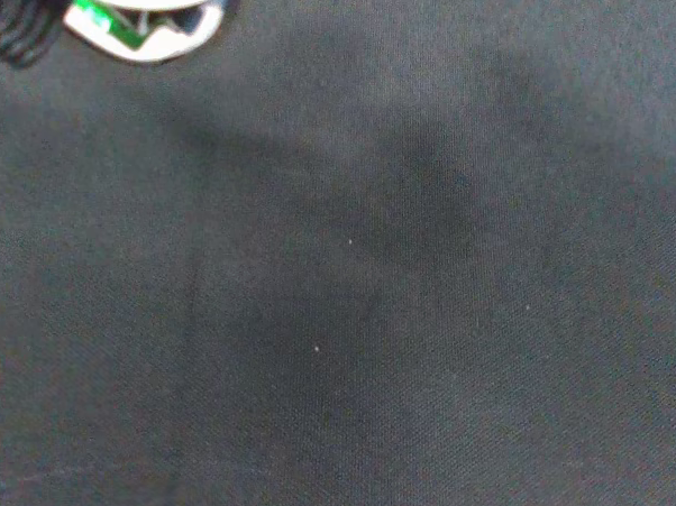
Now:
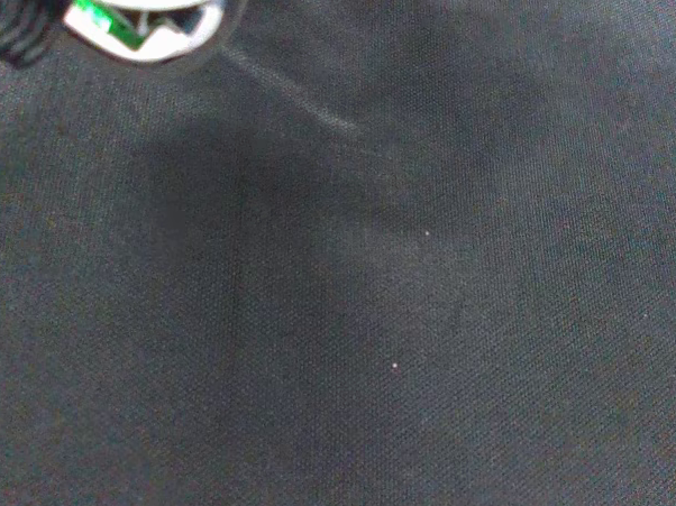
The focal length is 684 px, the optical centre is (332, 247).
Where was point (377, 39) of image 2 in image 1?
[322, 76]
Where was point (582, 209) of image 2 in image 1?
[485, 222]
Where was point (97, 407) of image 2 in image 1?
[88, 383]
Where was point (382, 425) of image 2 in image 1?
[308, 398]
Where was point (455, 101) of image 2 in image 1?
[385, 130]
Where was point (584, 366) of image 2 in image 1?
[474, 351]
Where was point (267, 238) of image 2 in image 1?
[224, 249]
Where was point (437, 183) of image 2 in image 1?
[365, 202]
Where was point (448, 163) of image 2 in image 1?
[376, 184]
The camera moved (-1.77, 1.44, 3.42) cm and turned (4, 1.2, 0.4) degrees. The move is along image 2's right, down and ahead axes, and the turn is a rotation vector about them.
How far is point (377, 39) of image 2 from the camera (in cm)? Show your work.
Same point in image 1: (322, 76)
Lens distortion: small
With the camera's turn undone = (322, 76) rotated by (-4, -1.2, -0.4) degrees = (307, 126)
Shift in y = 126 − 39 = 87 px
Pixels from centre = 126 − 247 = -121 px
Depth = (focal length × move down − pixels from centre × move ahead) / shift = (684 × 1.44 − (-121) × 3.42) / 87 = (984.96 − (-413.82)) / 87 = 1398.78 / 87 = 16.1 cm
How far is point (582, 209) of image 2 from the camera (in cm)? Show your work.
Same point in image 1: (485, 222)
Lens distortion: small
With the camera's turn undone = (485, 222) rotated by (-4, -1.2, -0.4) degrees = (470, 269)
Shift in x = 470 − 582 = -112 px
Pixels from centre = 470 − 332 = 138 px
Depth = (focal length × move right − pixels from centre × move ahead) / shift = (684 × (-1.77) − 138 × 3.42) / (-112) = (-1210.68 − 471.96) / (-112) = -1682.64 / (-112) = 15.0 cm
